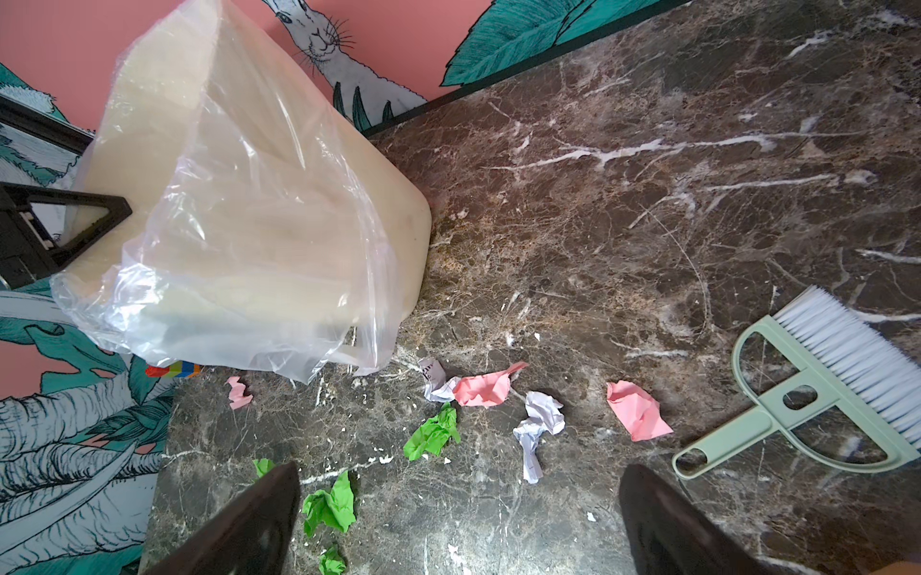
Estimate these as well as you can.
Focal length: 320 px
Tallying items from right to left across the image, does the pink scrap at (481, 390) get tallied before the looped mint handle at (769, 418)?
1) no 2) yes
1

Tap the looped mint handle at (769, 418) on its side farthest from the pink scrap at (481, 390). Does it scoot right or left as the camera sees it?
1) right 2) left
2

